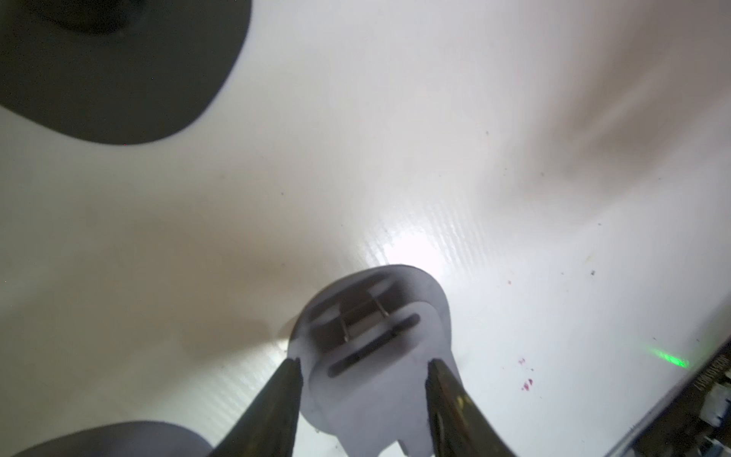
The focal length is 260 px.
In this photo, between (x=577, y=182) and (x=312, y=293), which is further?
(x=577, y=182)

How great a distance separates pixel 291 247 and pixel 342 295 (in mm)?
30

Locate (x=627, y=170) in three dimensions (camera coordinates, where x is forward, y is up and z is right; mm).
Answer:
(150, 32, 155)

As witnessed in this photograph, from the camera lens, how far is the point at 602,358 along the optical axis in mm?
186

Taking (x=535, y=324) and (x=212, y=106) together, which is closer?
(x=212, y=106)

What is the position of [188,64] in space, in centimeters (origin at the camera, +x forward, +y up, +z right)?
(7.9, 4.8, -5.5)

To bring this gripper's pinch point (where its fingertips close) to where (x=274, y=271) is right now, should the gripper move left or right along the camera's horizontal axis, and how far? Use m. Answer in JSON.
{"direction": "left", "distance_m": 0.036}

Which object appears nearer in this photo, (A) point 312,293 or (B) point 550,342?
(A) point 312,293

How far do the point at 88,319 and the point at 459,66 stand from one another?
0.537 feet

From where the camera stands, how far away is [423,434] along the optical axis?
0.117m

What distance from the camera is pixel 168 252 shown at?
0.296ft

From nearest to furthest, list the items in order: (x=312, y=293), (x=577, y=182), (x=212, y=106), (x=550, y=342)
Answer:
(x=212, y=106) → (x=312, y=293) → (x=577, y=182) → (x=550, y=342)

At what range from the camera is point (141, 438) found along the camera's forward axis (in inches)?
3.93

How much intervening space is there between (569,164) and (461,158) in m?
0.068

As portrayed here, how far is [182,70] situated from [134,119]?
0.021 m

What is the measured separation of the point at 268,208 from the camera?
9.6 cm

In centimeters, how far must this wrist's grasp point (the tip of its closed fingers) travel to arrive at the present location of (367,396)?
1.3

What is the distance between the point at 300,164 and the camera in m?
0.096

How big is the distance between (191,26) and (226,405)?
0.132 metres

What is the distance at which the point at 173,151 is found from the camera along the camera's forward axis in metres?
0.084

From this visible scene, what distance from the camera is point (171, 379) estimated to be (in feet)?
0.327

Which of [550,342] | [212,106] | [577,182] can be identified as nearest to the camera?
[212,106]

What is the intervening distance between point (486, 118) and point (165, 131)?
0.407 ft

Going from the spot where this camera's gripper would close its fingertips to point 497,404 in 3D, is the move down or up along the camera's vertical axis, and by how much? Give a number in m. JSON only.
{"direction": "down", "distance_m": 0.054}

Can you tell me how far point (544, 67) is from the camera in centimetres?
11.8

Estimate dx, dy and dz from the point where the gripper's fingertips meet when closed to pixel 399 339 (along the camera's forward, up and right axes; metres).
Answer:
(0.009, 0.008, 0.014)

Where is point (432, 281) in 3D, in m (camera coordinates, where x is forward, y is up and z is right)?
(0.125, -0.024, 0.033)
